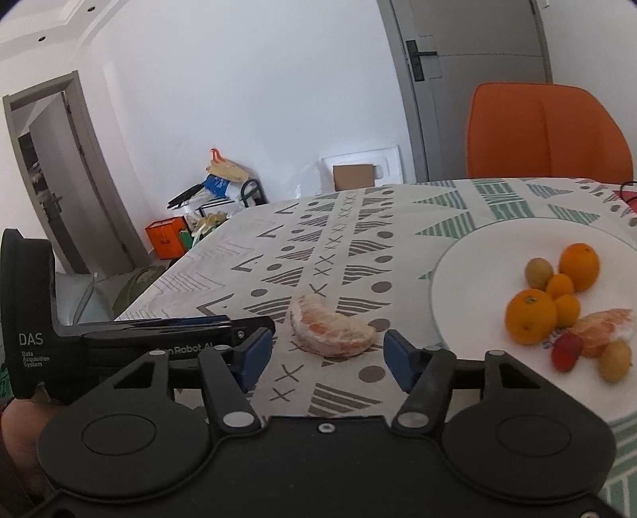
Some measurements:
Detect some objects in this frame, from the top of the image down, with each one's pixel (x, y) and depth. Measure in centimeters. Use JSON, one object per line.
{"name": "gray door", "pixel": [452, 48], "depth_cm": 113.0}
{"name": "brown cardboard box", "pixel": [356, 176], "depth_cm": 166.2}
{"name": "orange bag", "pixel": [163, 235], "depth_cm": 225.9}
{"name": "white plate", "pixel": [473, 284], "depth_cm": 21.1}
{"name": "peeled pomelo segment", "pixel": [320, 330], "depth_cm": 21.8}

